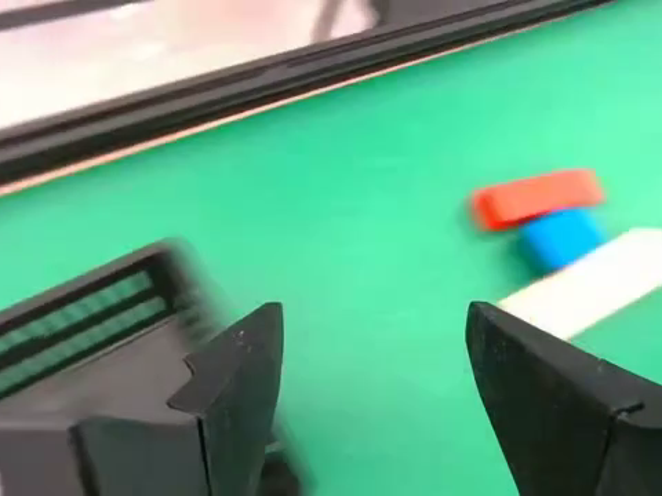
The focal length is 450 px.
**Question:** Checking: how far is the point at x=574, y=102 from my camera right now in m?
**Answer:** around 0.328 m

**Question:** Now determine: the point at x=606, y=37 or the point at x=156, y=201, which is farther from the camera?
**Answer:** the point at x=606, y=37

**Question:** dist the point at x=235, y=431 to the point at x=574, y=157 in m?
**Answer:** around 0.313 m

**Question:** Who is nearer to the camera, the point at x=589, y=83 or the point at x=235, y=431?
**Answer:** the point at x=235, y=431

